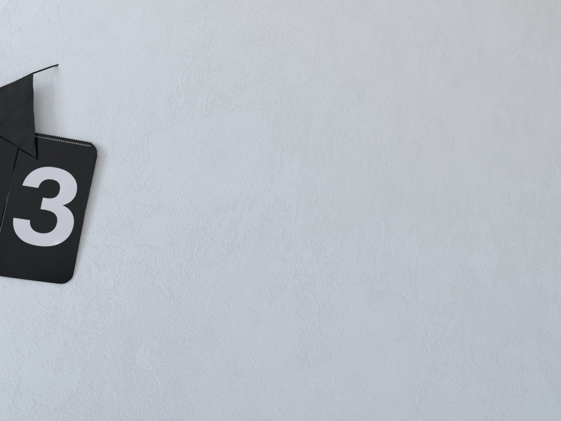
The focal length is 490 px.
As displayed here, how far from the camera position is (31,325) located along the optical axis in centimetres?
97

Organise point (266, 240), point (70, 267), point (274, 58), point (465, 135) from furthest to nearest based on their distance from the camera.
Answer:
point (465, 135), point (274, 58), point (266, 240), point (70, 267)

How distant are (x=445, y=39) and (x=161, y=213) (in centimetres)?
87

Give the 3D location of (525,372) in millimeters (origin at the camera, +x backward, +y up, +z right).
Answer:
(-1189, -387, 600)

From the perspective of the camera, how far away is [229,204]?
110 cm

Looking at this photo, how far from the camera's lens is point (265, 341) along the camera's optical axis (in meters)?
1.07

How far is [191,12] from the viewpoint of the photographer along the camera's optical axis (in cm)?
115

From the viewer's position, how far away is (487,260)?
121cm

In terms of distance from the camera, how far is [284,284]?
43.1 inches

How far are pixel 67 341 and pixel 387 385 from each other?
700 mm

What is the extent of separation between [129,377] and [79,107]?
1.92 ft

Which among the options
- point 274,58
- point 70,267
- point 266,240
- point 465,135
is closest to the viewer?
point 70,267

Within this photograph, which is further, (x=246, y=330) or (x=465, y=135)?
(x=465, y=135)

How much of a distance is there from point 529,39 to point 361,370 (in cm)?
101

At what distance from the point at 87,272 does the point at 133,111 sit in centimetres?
36

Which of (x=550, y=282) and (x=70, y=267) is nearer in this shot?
(x=70, y=267)

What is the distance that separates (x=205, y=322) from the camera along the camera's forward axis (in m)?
1.04

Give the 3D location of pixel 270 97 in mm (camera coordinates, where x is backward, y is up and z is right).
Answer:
(-1159, 279, -23)

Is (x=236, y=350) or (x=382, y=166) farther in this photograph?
(x=382, y=166)

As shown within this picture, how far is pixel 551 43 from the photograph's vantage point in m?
1.37

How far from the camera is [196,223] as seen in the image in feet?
3.52

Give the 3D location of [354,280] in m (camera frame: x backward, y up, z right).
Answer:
(-1.13, -0.15, 0.17)

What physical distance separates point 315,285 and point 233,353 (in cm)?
24
